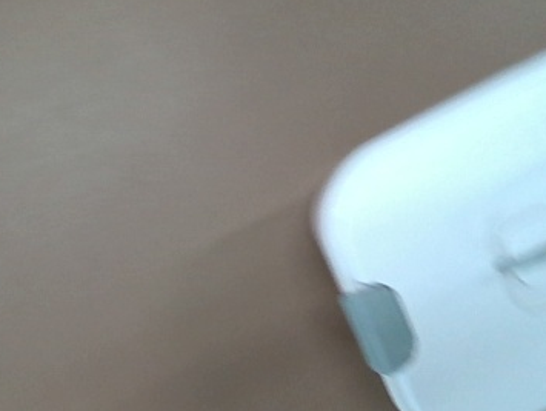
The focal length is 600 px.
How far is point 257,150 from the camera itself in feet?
1.763

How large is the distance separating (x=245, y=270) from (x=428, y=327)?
171mm

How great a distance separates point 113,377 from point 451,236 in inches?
12.06

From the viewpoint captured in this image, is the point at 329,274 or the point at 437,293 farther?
the point at 329,274

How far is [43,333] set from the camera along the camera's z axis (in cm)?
49.7

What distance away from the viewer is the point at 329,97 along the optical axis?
551 millimetres

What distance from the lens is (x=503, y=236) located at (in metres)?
0.448

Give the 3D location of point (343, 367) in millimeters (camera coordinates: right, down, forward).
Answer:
(65, 150, 551)

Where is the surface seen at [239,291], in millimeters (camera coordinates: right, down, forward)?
(-31, 78, 533)

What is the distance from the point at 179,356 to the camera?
522mm

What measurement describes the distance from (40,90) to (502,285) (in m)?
0.397

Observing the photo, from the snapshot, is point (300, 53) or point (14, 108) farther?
point (300, 53)

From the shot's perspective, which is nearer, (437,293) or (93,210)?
(437,293)

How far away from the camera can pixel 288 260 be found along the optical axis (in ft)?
1.774

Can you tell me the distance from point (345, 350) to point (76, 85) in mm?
335

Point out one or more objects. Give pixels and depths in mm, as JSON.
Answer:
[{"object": "box", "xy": [537, 251], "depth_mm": 454}]

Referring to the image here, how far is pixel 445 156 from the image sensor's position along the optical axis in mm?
437

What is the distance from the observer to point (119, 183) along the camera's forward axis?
1.678ft
